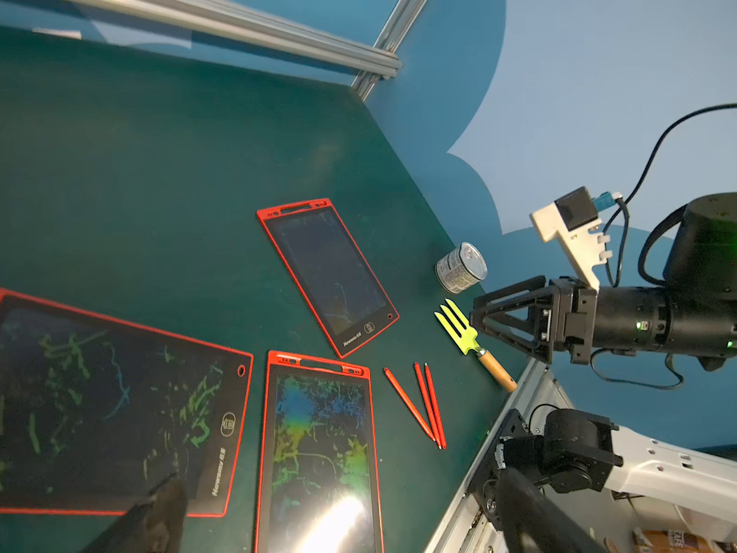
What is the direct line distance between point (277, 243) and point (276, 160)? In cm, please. Approx. 14.7 cm
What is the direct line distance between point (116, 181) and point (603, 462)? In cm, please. Approx. 63.0 cm
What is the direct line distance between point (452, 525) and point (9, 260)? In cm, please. Approx. 52.9 cm
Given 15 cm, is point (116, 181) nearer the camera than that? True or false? False
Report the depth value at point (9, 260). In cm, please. Approx. 23.5 cm
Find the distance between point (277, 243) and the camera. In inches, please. Approx. 16.1 in
